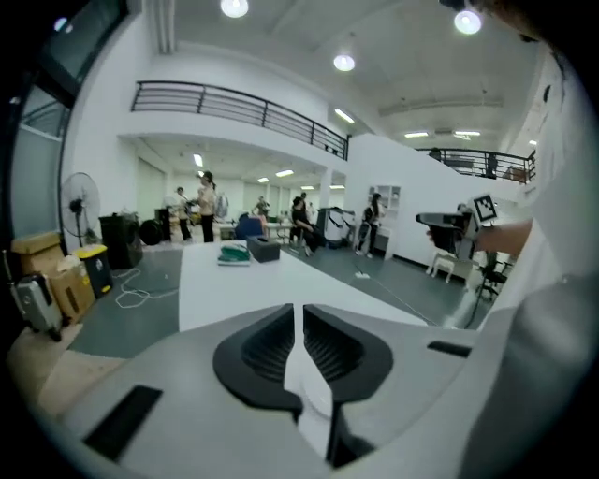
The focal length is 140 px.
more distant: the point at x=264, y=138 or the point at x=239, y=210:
the point at x=239, y=210
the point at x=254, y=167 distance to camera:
514 centimetres
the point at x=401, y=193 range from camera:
317 centimetres
